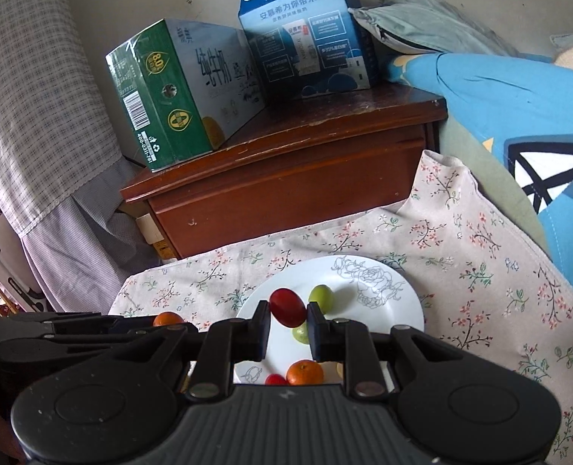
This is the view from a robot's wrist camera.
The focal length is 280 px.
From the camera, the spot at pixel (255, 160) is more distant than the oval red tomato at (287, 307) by 22.7 centimetres.
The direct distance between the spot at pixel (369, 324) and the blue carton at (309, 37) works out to 50.2 centimetres.
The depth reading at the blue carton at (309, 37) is 44.2 centimetres.
